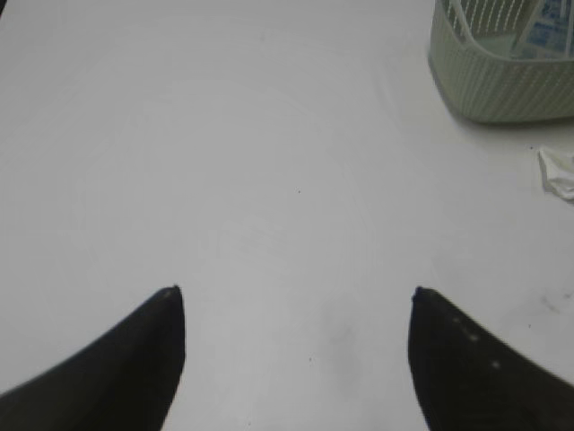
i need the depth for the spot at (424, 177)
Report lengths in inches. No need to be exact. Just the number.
16
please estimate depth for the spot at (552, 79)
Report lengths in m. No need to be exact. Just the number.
0.36
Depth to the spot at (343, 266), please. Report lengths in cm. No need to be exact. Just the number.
36
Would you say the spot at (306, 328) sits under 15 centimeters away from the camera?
nope
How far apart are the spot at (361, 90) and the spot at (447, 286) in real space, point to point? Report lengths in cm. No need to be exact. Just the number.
22
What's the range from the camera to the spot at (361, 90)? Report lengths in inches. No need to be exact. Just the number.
18
